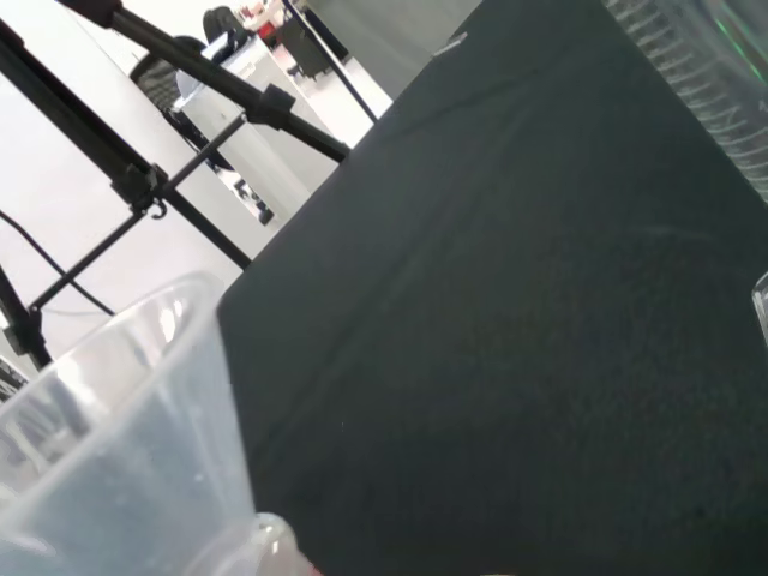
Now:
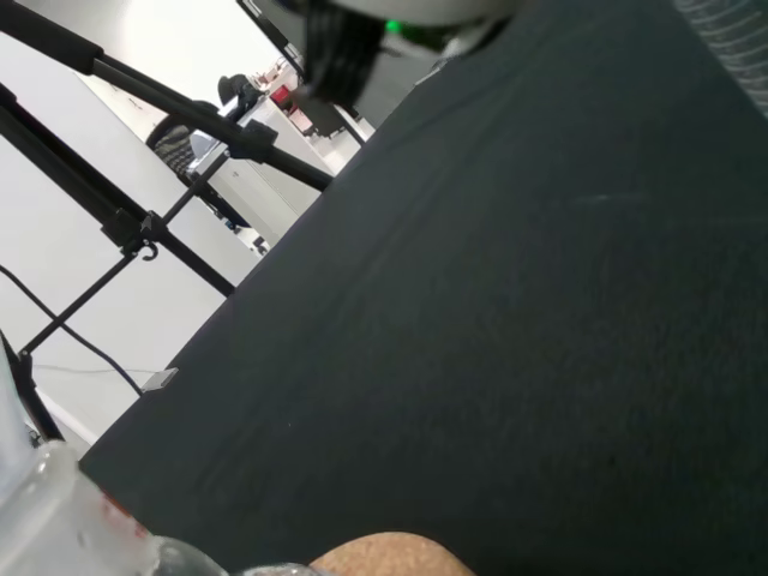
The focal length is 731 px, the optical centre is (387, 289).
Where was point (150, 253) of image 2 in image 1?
[159, 212]
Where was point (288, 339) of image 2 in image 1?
[324, 326]
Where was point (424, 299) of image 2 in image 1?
[475, 307]
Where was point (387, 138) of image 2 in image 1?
[407, 113]
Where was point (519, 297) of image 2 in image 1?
[582, 322]
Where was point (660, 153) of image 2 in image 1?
[724, 189]
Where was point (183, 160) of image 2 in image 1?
[167, 96]
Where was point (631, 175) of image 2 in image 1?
[695, 209]
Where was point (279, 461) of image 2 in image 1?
[334, 458]
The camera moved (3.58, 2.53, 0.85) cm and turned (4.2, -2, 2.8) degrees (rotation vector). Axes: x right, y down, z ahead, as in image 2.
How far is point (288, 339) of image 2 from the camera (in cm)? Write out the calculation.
In image 1: (324, 326)
Lens distortion: small
Corrected for the turn = (324, 326) rotated by (-4.2, 2, -2.8) degrees = (353, 382)
Shift in x = 353 − 288 = 65 px
Pixels from centre = 353 − 387 = -34 px
Depth = (focal length × move right − pixels from centre × move ahead) / shift = (731 × 3.58 − (-34) × 0.85) / 65 = (2616.98 − (-28.9)) / 65 = 2645.88 / 65 = 40.7 cm
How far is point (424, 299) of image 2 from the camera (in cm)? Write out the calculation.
In image 1: (475, 307)
Lens distortion: small
Corrected for the turn = (475, 307) rotated by (-4.2, 2, -2.8) degrees = (504, 356)
Shift in x = 504 − 424 = 80 px
Pixels from centre = 504 − 387 = 117 px
Depth = (focal length × move right − pixels from centre × move ahead) / shift = (731 × 3.58 − 117 × 0.85) / 80 = (2616.98 − 99.45) / 80 = 2517.53 / 80 = 31.5 cm
